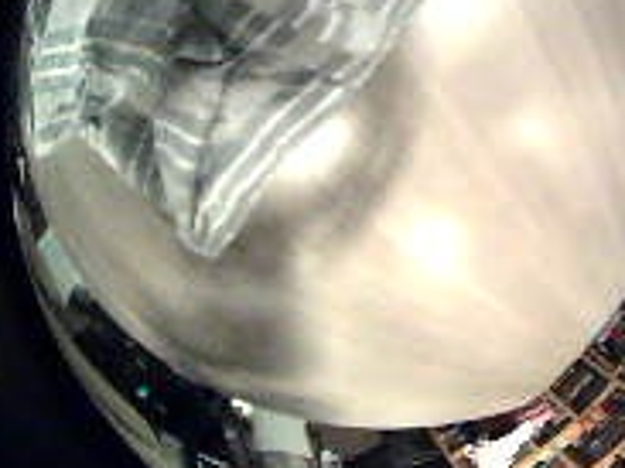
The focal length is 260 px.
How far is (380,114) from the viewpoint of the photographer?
178 millimetres

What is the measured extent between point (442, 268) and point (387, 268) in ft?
0.19

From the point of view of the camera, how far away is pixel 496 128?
0.17 meters

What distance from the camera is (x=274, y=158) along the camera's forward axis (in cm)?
18.3

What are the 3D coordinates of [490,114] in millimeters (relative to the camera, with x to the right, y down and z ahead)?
(146, -98, 168)

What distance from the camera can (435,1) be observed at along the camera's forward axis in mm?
127

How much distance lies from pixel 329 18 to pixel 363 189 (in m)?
0.14

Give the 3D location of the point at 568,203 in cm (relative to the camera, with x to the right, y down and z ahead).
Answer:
(30.3, -0.9, 21.5)

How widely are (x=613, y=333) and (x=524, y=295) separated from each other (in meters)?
1.97

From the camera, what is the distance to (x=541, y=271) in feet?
0.88

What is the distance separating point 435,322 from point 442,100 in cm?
24.9

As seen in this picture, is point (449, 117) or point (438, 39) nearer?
point (438, 39)

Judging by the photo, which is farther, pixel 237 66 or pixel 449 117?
pixel 449 117

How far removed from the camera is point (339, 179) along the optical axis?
206mm

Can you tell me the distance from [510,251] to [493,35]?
0.792ft

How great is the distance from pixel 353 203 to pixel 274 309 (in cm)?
13.2

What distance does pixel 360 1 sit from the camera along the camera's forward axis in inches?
3.55

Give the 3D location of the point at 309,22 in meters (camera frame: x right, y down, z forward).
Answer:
(-0.011, -0.081, 0.088)

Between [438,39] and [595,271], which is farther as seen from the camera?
[595,271]

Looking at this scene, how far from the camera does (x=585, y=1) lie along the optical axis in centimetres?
8.1

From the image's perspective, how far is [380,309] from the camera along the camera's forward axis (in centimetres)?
27.4
